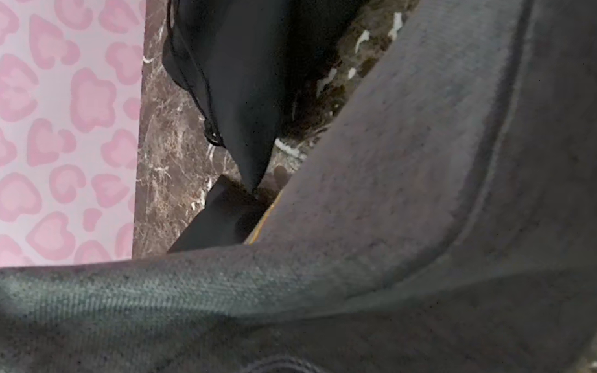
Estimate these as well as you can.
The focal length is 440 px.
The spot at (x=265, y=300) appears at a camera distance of 0.10 metres.
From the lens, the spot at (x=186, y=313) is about 0.10 metres away.
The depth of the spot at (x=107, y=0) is 0.67 metres.
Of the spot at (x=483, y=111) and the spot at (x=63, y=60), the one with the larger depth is the spot at (x=63, y=60).
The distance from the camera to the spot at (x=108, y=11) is 0.67 metres.
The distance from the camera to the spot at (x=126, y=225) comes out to 0.69 metres.
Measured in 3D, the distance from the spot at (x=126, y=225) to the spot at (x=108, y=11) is 0.32 metres.
